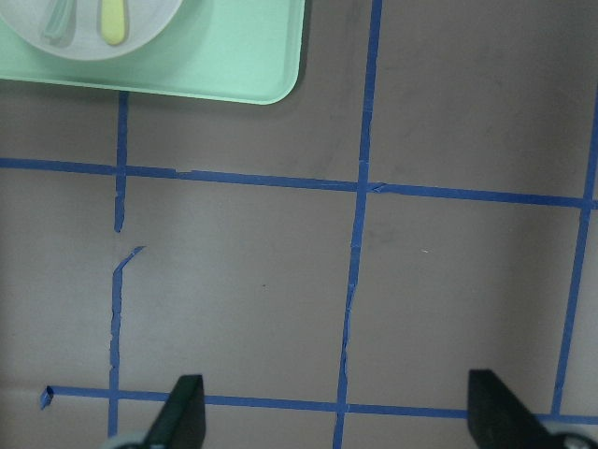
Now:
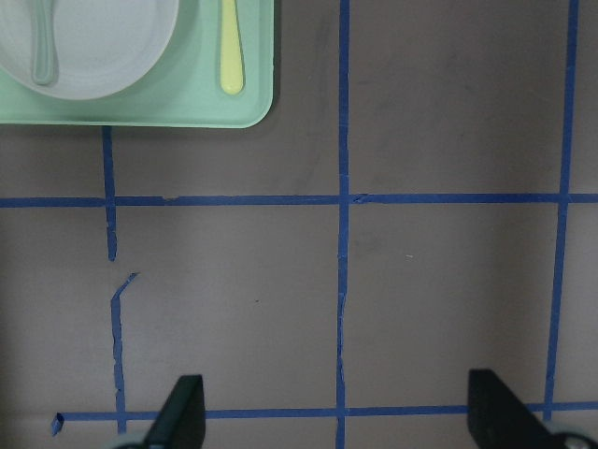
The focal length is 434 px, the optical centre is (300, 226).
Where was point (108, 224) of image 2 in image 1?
[117, 193]
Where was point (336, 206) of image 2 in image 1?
[354, 193]
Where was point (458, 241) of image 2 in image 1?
[475, 240]
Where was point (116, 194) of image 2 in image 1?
[127, 163]
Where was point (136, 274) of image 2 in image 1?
[142, 248]
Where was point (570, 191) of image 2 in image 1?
[594, 196]
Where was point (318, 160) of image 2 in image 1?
[338, 144]
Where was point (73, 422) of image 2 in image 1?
[63, 396]
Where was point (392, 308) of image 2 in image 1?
[403, 303]
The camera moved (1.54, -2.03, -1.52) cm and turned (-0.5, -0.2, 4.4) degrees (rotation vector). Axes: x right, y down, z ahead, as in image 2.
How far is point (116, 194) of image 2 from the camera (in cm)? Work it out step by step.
In image 1: (127, 163)
Lens distortion: small
With the camera's turn undone = (127, 163) rotated by (0.5, 0.2, -4.4) degrees = (124, 173)
Parallax in y = 173 - 194 = -21 px
Pixels from centre = 173 - 226 = -53 px
Depth = (focal length × move down - pixels from centre × move ahead) / parallax = (434 × (-2.03) - (-53) × (-1.52)) / (-21) = (-881.02 - 80.56) / (-21) = -961.58 / (-21) = 45.8 cm
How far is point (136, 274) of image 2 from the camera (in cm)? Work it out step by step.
In image 1: (142, 248)
Lens distortion: small
With the camera's turn undone = (142, 248) rotated by (0.5, 0.2, -4.4) degrees = (146, 256)
Parallax in y = 256 - 274 = -18 px
Pixels from centre = 256 - 226 = 30 px
Depth = (focal length × move down - pixels from centre × move ahead) / parallax = (434 × (-2.03) - 30 × (-1.52)) / (-18) = (-881.02 - (-45.6)) / (-18) = -835.42 / (-18) = 46.4 cm
